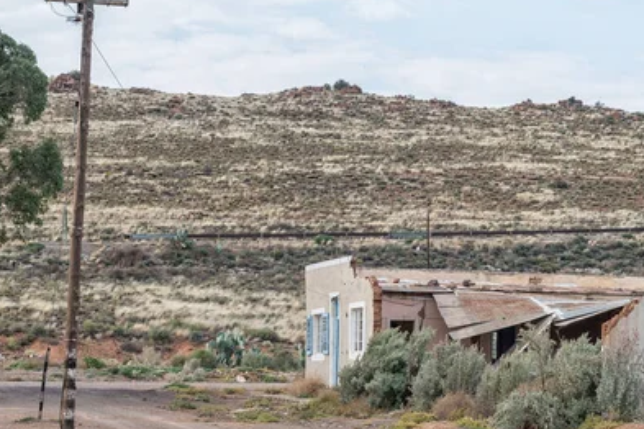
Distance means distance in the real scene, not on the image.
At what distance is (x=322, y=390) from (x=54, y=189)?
365 inches

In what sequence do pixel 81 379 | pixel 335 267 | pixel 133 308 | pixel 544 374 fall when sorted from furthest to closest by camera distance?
pixel 133 308
pixel 81 379
pixel 335 267
pixel 544 374

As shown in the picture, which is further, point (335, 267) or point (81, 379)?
point (81, 379)

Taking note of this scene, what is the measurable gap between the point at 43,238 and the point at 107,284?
909cm

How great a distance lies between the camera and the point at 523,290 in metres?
32.6

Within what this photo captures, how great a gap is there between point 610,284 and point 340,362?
7763 millimetres

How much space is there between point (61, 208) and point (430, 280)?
4278 cm

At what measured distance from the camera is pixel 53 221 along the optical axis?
238 feet

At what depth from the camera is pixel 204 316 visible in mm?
57802

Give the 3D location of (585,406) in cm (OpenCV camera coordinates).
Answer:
(440, 321, 2267)

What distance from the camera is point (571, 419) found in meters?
22.6

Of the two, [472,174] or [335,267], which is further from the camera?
[472,174]

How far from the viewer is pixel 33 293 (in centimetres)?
6060

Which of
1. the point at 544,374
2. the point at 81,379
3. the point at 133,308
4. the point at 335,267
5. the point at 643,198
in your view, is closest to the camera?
the point at 544,374

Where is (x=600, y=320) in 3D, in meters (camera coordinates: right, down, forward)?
(6.23, 2.36, 30.40)

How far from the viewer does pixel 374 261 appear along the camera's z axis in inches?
2367

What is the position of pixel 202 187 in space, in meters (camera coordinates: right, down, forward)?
(-6.65, -1.50, 76.54)

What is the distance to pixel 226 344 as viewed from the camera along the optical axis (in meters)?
51.0

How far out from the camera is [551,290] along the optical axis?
3281 cm

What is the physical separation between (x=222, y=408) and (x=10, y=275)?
33.2 meters

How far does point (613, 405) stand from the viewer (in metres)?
22.3

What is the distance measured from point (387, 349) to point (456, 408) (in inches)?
165

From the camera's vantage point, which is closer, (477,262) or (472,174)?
(477,262)
